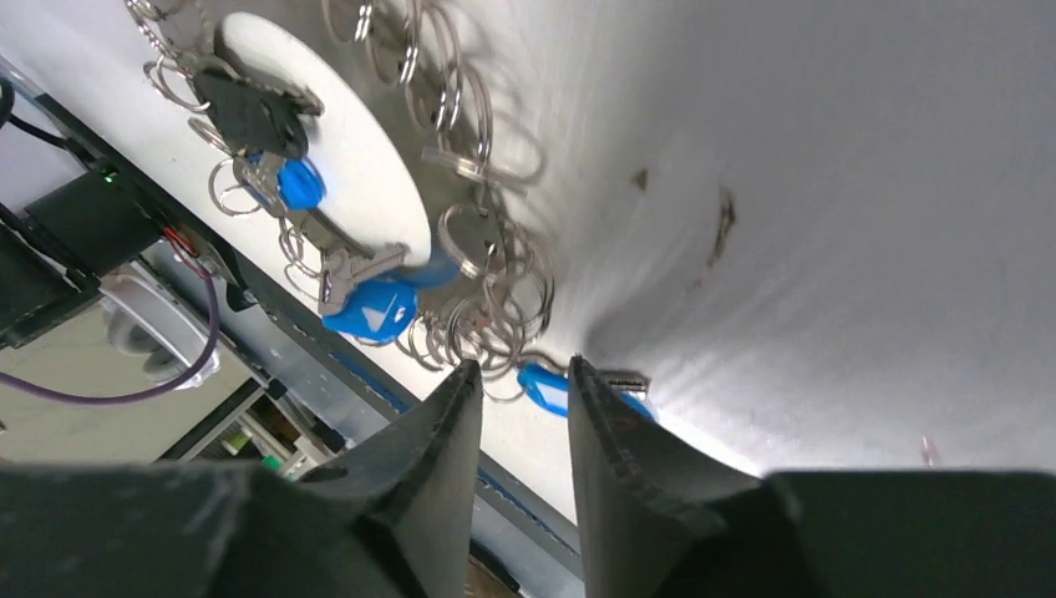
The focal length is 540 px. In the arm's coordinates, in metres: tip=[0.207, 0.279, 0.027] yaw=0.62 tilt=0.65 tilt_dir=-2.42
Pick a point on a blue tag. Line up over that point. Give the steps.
Blue tag: pixel (379, 312)
Where the gripper would land: (545, 343)
Gap right in the picture ~ -0.058 m
Gap up in the picture ~ -0.016 m, after correcting for the viewing angle (in raw pixels, the point is above the landing spot)
Picture right, in the arm's axes = (cos(yaw), sin(yaw)) = (cos(0.62), sin(0.62)) = (0.814, 0.581)
Picture up, in the arm's axes = (-sin(yaw), cos(yaw)) = (-0.581, 0.814)
Move = gap right * picture right + gap up * picture up = -0.058 * (0.814, 0.581) + (-0.016) * (-0.581, 0.814) = (-0.038, -0.047) m
New position = tip + move = (0.207, 0.279) + (-0.038, -0.047) = (0.169, 0.232) m
Distance to move = sqrt((-0.038)**2 + (-0.047)**2) = 0.060 m
Already lined up (within 0.02 m)? 0.060 >= 0.02, so no
